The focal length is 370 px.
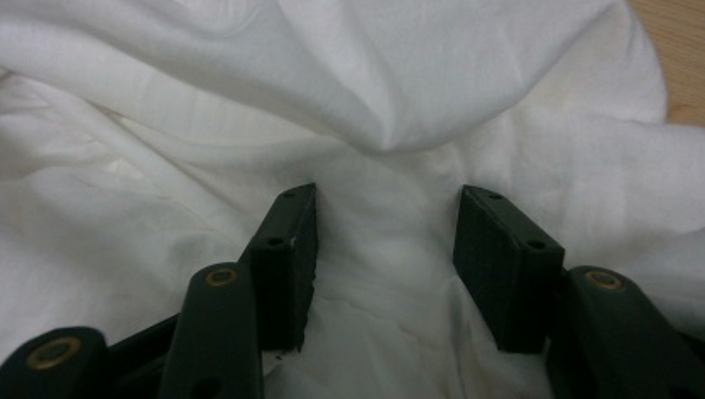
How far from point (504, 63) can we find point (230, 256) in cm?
10.3

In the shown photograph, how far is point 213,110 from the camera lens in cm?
12.7

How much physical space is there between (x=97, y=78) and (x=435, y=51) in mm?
119

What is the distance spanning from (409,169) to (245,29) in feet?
0.239

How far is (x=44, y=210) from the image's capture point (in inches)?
4.44

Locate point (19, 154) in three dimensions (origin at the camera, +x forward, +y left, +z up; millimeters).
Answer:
(127, 117, 16)

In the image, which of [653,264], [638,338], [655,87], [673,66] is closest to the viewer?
[638,338]

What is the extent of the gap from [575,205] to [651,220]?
1.9 cm

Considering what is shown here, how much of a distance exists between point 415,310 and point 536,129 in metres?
0.068

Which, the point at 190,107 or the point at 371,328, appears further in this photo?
the point at 190,107

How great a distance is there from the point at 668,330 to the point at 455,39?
0.322 feet

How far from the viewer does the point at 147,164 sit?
123 mm

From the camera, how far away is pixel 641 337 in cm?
5.6

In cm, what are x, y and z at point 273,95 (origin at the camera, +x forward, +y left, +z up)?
(11.7, 2.5, 3.3)

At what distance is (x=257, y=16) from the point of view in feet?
0.414

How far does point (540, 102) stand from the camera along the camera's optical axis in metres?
0.121

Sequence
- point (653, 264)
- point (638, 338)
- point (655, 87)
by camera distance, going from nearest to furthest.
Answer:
1. point (638, 338)
2. point (653, 264)
3. point (655, 87)

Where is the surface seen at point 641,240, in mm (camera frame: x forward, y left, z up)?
(96, -76, -11)

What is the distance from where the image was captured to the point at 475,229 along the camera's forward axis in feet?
0.297

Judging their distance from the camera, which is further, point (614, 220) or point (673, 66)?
point (673, 66)

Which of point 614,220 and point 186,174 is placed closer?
point 614,220

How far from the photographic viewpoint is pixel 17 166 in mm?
125

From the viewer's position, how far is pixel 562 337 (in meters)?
0.069
